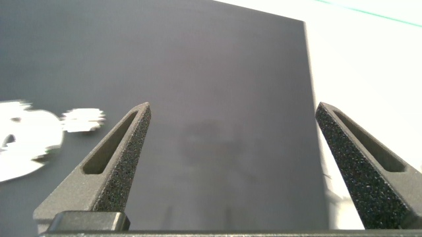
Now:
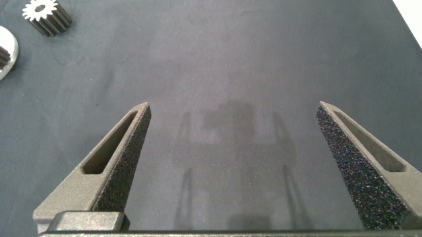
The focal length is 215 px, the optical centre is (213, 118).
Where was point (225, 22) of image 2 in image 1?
[209, 163]
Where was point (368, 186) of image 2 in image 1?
on the gripper
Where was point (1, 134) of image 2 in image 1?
[19, 223]
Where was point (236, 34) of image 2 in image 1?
[214, 177]
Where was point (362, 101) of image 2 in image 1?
out of view
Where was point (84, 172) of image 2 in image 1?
on the gripper
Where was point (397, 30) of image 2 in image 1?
[316, 204]
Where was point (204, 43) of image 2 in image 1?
[189, 179]
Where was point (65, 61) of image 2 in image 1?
hidden
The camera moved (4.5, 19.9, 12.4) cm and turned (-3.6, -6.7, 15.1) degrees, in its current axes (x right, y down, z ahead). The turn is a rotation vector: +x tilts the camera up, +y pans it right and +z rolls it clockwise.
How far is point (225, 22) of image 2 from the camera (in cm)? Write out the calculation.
Match in image 1: (209, 163)
Lens distortion: small
Without the rotation = (209, 163) rotated by (3.6, 6.7, -15.1) degrees = (244, 146)
Shift in y = 146 - 22 = 124 px
Pixels from centre = 146 - 118 = 28 px
Depth = (focal length × move down - pixels from centre × move ahead) / shift = (215 × 19.9 - 28 × 12.4) / 124 = (4278.5 - 347.2) / 124 = 3931.3 / 124 = 31.7 cm
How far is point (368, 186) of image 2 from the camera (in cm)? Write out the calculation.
Match in image 1: it moves with the camera, so can't triangulate
Estimated depth ≈ 8.2 cm
